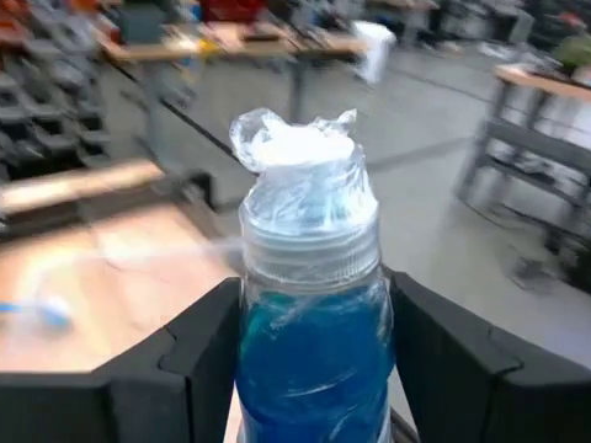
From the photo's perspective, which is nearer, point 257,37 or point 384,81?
point 257,37

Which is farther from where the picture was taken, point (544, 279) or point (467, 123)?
point (467, 123)

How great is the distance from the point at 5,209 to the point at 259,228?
0.73 metres

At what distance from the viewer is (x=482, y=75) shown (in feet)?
16.90

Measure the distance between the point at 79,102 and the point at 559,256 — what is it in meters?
2.71

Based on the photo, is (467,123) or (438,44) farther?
(438,44)

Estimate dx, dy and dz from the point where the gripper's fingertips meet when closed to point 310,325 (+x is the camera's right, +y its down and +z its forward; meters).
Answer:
(-0.001, 0.002, -0.027)

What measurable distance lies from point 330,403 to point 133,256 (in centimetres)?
58.6

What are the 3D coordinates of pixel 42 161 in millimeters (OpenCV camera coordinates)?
(-1352, -319, 2031)

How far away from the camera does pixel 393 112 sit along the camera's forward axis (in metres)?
3.91

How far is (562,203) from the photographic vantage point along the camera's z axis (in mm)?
2706

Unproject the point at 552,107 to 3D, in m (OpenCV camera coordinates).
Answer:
(1.677, -0.747, 2.702)

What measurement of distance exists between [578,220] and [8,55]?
3242mm

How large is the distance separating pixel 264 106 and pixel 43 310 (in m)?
3.46

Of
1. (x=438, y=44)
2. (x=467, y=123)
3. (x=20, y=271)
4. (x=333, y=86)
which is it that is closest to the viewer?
(x=20, y=271)

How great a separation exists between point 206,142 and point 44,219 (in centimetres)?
245.0

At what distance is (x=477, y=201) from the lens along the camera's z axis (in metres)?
2.68

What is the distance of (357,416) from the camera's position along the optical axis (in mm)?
88

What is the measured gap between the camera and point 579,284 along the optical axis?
206.7 cm

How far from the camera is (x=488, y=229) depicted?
94.75 inches

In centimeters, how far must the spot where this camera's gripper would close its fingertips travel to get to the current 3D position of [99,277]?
54.6

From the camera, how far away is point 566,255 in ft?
7.24

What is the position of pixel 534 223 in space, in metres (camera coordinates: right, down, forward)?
(1.465, 0.011, 2.524)

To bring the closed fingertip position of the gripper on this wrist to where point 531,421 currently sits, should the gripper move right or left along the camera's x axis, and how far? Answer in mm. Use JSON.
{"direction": "right", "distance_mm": 27}

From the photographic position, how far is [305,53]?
266.0 centimetres

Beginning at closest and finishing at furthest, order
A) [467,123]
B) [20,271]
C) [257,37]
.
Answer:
1. [20,271]
2. [257,37]
3. [467,123]

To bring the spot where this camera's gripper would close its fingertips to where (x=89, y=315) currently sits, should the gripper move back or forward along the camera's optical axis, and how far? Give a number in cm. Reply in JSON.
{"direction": "forward", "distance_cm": 39.7}
